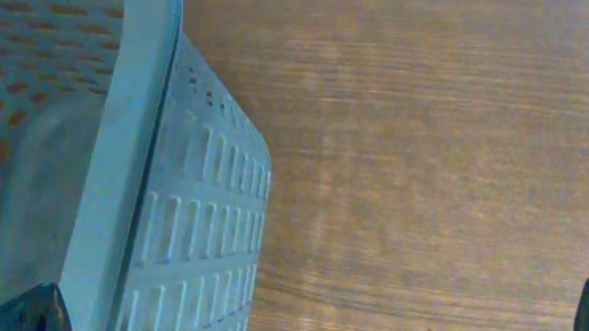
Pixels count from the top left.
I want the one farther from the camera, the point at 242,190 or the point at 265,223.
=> the point at 265,223
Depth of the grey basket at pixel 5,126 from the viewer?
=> 44.3 cm
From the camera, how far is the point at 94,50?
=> 35.6 cm
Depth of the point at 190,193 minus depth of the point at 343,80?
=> -20.1 cm
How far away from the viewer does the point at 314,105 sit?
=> 43.6 cm
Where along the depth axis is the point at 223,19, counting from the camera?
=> 47.3 cm
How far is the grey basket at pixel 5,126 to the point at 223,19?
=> 20.5 cm
